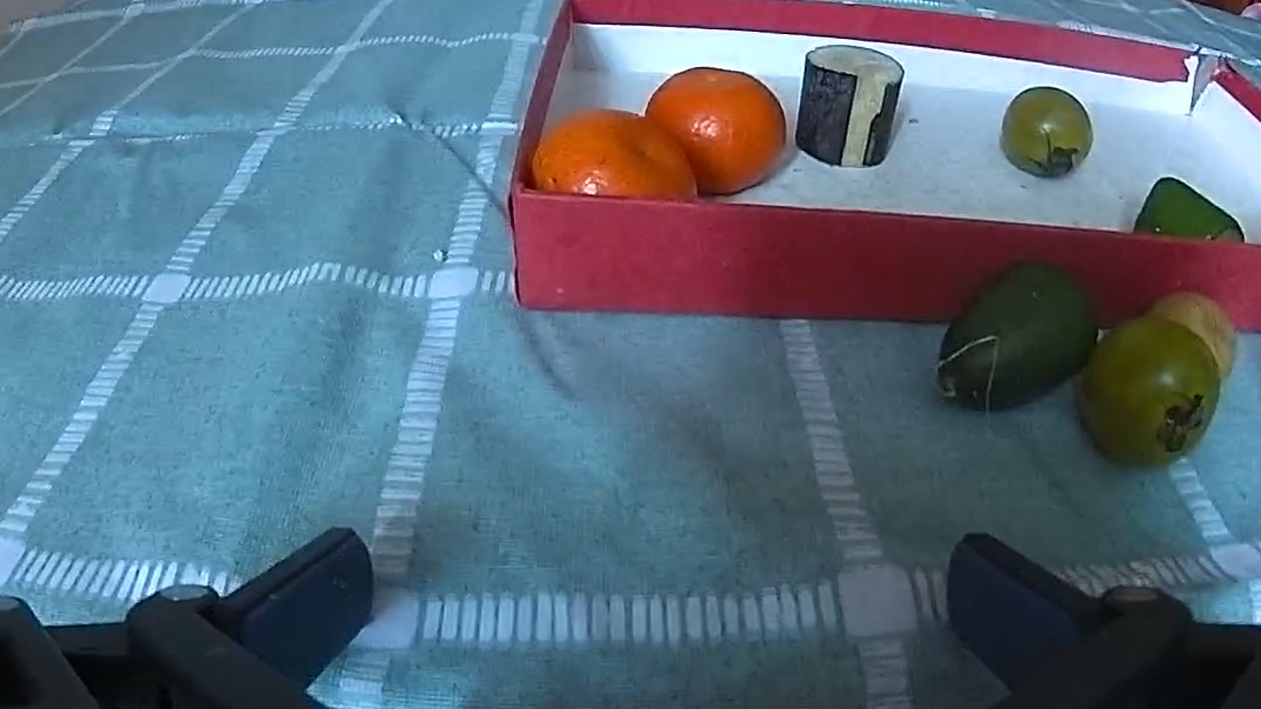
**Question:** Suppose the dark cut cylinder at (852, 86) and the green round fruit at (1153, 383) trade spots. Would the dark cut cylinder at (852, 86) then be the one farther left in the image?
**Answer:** no

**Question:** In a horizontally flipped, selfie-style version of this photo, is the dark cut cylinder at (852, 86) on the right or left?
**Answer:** left

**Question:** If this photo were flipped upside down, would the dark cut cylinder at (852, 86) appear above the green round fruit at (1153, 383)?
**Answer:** no

